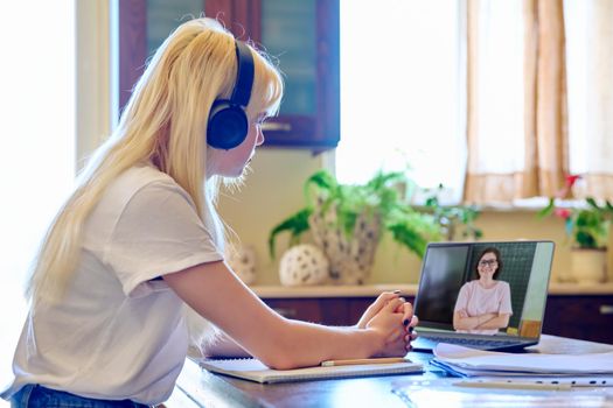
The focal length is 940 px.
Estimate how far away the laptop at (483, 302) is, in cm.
162.9
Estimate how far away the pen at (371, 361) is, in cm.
133.0
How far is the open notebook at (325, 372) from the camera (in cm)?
124.9
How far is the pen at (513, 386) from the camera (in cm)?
109.1
